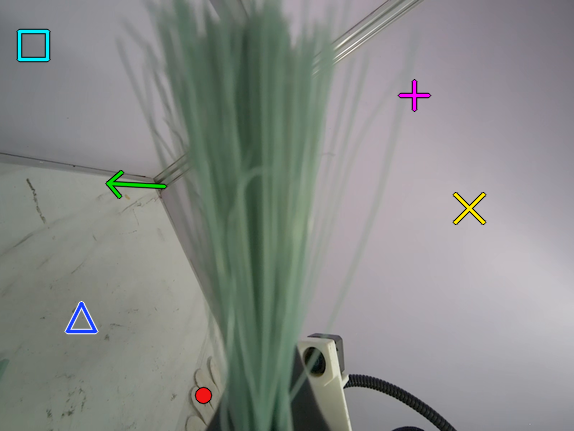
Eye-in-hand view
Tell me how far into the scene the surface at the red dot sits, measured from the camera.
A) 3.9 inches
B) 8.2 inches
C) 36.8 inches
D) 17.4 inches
D) 17.4 inches
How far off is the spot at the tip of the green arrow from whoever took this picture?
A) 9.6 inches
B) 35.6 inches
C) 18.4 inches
C) 18.4 inches
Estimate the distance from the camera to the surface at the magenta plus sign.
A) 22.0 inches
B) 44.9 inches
A) 22.0 inches
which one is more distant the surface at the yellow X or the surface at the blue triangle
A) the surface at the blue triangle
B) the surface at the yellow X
B) the surface at the yellow X
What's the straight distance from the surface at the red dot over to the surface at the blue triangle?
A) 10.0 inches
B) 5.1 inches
A) 10.0 inches
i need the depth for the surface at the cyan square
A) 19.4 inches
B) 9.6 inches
B) 9.6 inches
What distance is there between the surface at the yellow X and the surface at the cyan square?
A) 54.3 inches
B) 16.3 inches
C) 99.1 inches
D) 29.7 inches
D) 29.7 inches
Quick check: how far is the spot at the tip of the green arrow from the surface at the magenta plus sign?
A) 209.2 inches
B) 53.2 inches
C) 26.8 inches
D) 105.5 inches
C) 26.8 inches
